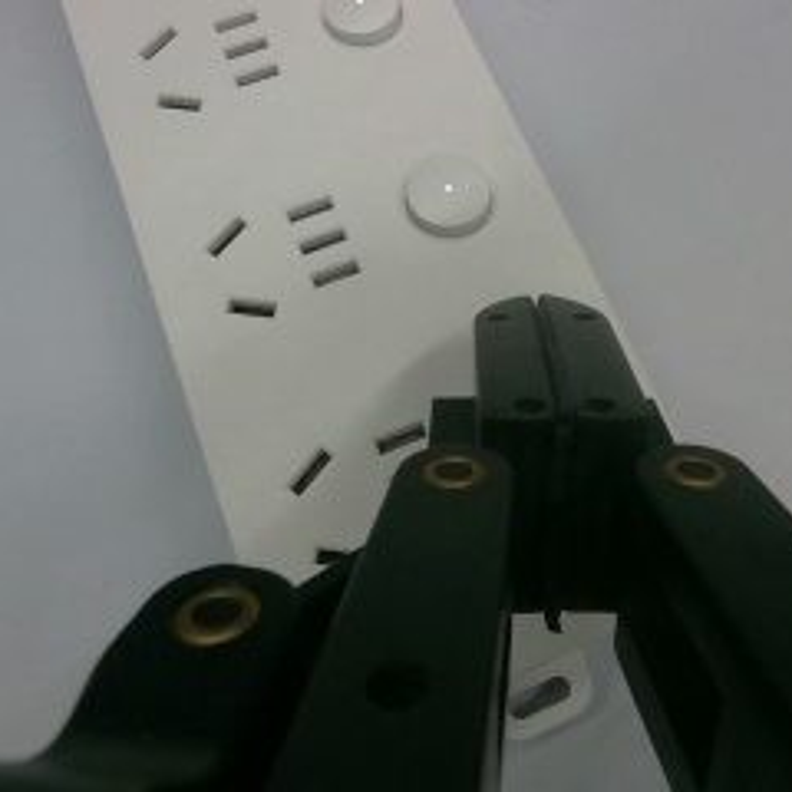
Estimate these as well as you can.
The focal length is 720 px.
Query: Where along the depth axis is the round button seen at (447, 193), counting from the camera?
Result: Depth: 121 mm.
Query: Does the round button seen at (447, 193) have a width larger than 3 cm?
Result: No
